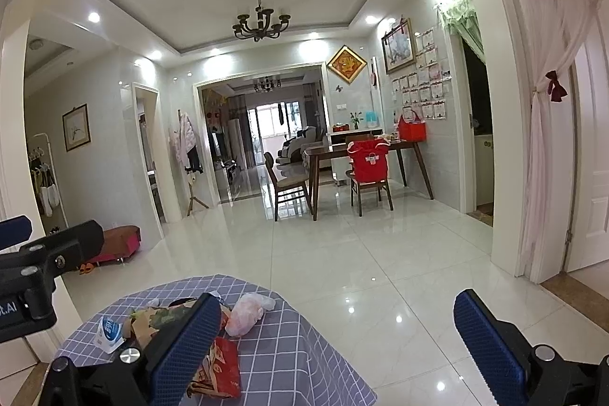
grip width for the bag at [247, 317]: 5 cm
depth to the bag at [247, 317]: 42 cm
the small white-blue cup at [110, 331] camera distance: 39 cm
